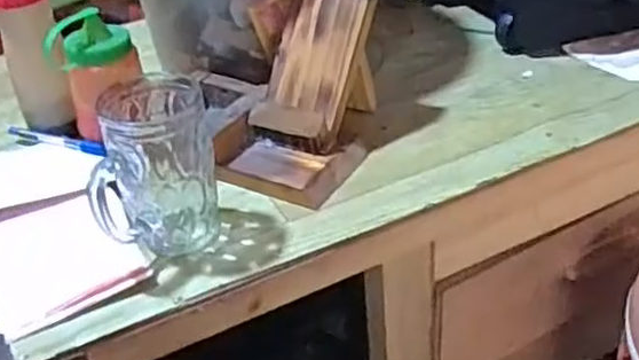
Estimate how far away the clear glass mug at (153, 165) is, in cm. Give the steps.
Endpoints: (154, 72), (154, 259)
True size ≈ 14.2 cm
Size in pixels = 259 - 72 = 187 px
Focal length ≈ 750 px
Distance from the camera = focal length · true size / size in pixels = 750 · 14.2 / 187 = 57.0 cm
